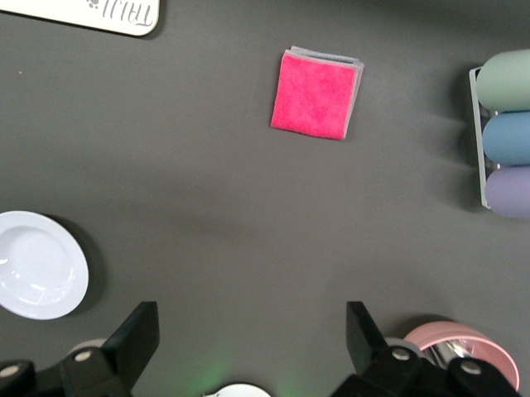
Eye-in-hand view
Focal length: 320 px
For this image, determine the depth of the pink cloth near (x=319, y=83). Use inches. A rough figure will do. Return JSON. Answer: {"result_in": 19}
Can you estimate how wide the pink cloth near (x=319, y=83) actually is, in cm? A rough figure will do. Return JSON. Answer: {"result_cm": 12}
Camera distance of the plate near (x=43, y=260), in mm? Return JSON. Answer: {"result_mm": 614}
